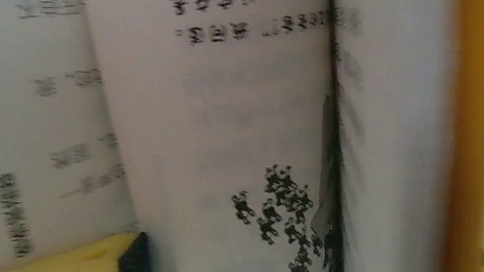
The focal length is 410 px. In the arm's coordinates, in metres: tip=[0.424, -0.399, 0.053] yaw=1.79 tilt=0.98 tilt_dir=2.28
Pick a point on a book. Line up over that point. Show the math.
Book: at (309, 156)
Going straight down, the gripper lands at: (255, 255)
Gap right in the picture: about 0.000 m
Gap up in the picture: about 0.025 m
Picture right, in the arm's axes = (cos(yaw), sin(yaw)) = (cos(1.79), sin(1.79)) = (-0.217, 0.976)
Picture up, in the arm's axes = (-sin(yaw), cos(yaw)) = (-0.976, -0.217)
Move = gap right * picture right + gap up * picture up = 0.000 * (-0.217, 0.976) + 0.025 * (-0.976, -0.217) = (-0.024, -0.005) m
Target = tip + move = (0.424, -0.399) + (-0.024, -0.005) = (0.400, -0.404) m
Length of the move = sqrt((-0.024)^2 + (-0.005)^2) = 0.025 m
Lined up before moving (within 0.02 m)? 0.025 >= 0.02, so no
